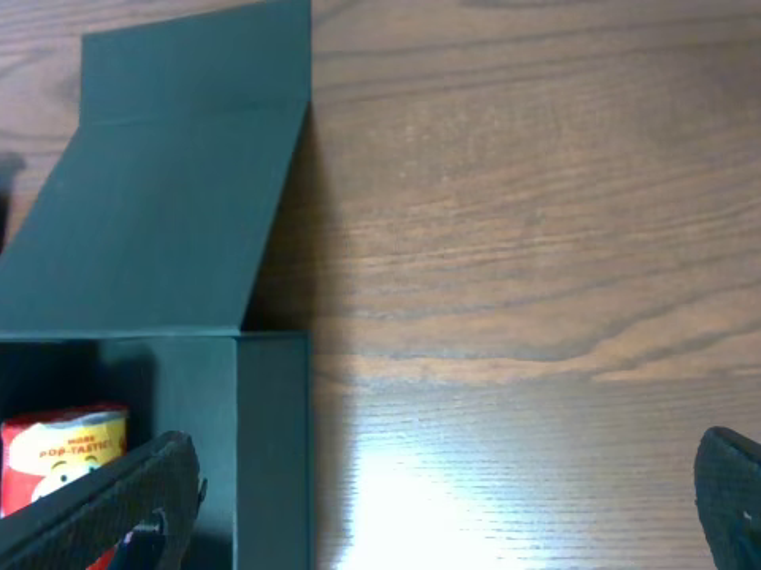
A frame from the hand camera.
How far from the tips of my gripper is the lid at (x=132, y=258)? 0.289 m.
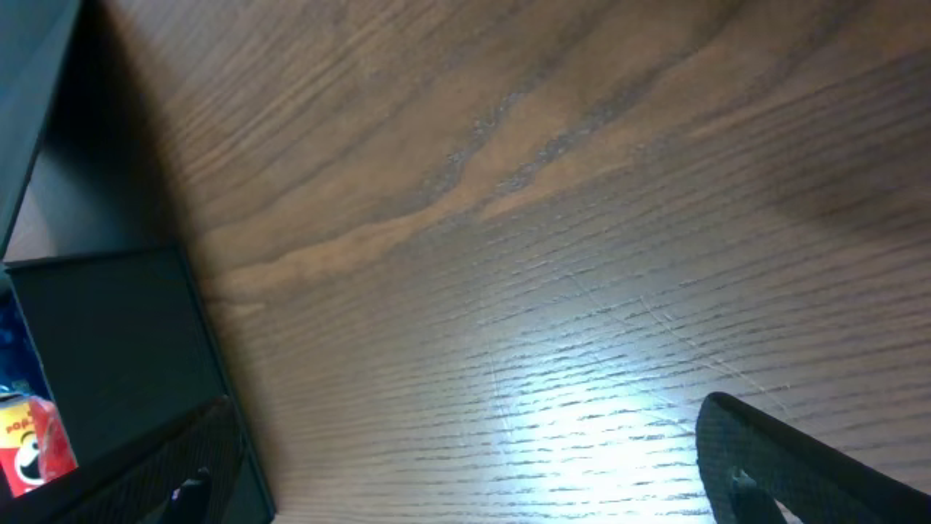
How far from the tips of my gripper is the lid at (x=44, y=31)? 0.395 m.
